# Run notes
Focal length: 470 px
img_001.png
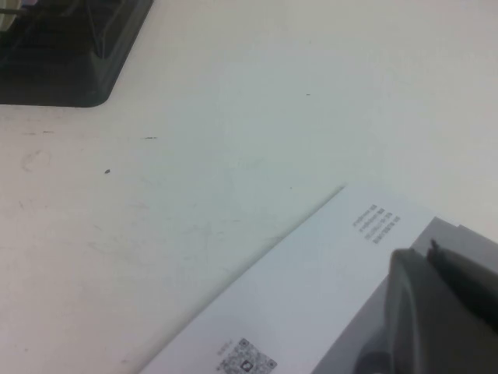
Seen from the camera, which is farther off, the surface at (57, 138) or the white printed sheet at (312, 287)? The surface at (57, 138), by depth.
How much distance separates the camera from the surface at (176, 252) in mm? Roughly 276 mm.
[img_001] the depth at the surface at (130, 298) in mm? The surface at (130, 298) sits about 252 mm away.
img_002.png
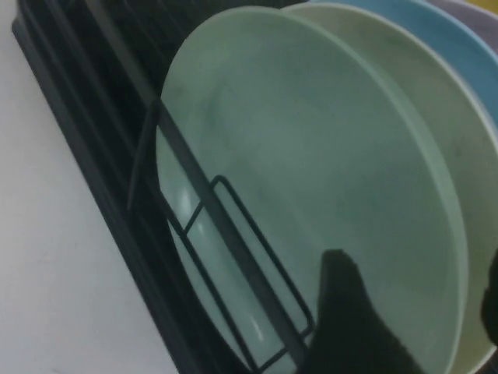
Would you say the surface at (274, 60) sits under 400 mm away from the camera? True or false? true
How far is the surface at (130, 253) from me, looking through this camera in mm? 303 mm, roughly.
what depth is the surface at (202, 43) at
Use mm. It's about 213 mm away.
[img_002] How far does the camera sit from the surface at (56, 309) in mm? Its depth is about 280 mm.
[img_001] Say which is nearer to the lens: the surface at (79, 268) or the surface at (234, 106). The surface at (79, 268) sits closer.
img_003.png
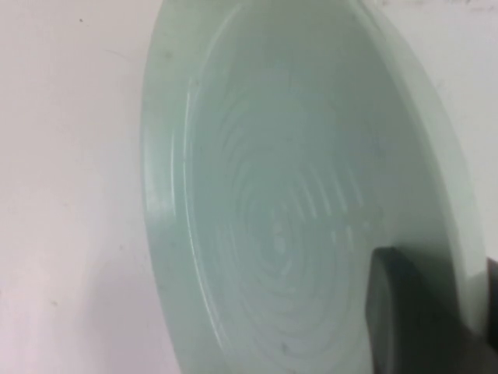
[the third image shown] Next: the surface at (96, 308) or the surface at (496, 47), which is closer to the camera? It's the surface at (496, 47).
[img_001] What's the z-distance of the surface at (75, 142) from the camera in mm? Roughly 357 mm.
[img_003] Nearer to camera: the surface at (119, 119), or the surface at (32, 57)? The surface at (119, 119) is nearer the lens.
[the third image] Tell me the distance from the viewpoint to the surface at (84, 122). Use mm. About 392 mm from the camera.
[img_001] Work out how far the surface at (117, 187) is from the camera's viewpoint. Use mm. Looks like 319 mm.
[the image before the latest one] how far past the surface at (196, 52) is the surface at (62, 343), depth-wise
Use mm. 52 mm.
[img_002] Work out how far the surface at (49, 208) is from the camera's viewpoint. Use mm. The depth is 314 mm.
